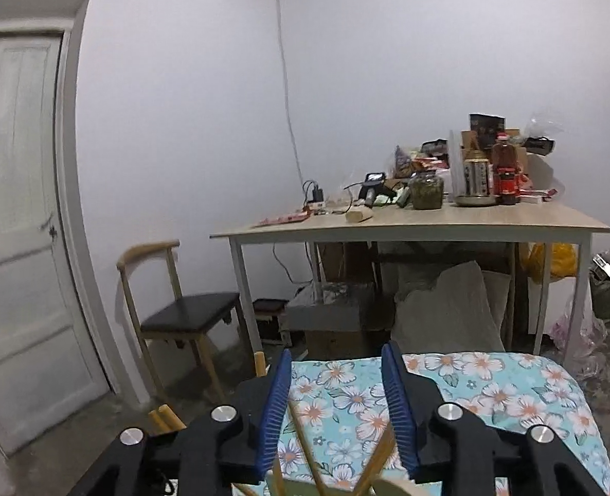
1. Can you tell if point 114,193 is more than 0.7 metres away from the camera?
Yes
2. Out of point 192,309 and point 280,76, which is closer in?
Point 192,309 is nearer.
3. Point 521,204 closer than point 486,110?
Yes
